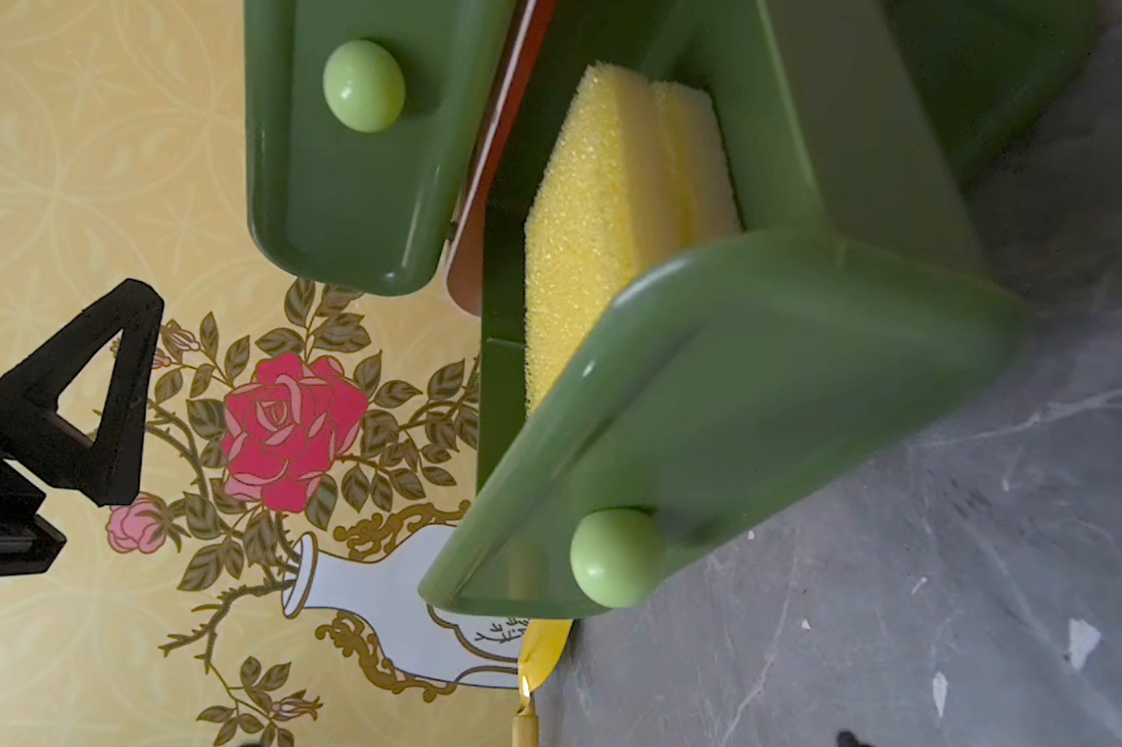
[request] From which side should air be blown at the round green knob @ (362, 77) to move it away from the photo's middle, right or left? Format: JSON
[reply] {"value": "right"}
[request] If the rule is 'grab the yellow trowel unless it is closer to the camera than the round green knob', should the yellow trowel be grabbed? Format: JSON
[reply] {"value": "yes"}
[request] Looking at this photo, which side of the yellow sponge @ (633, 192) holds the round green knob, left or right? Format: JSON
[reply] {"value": "left"}
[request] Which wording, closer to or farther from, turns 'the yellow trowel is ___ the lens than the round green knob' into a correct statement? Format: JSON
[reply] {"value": "farther from"}
